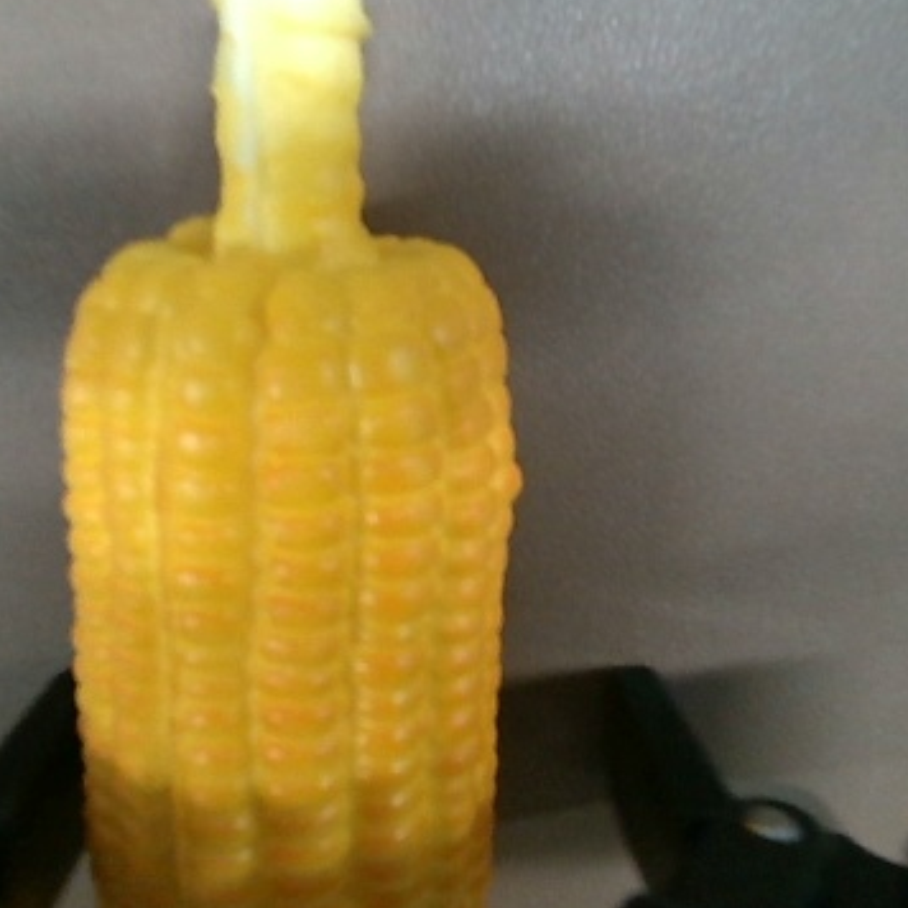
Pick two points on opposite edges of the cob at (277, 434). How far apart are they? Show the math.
True size ≈ 5.0 cm
Edge pixels: (62, 434), (513, 434)
Size in the image = 513 − 62 = 451 px
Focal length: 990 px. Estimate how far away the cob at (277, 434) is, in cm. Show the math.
Distance from the camera = focal length × true size ÷ size in the image = 990 × 5.0 ÷ 451 = 11.0 cm
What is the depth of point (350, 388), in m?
0.100
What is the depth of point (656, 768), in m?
0.124
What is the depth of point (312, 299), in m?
0.105
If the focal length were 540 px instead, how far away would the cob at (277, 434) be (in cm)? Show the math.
Distance from the camera = focal length × true size ÷ size in the image = 540 × 5.0 ÷ 451 = 6.0 cm
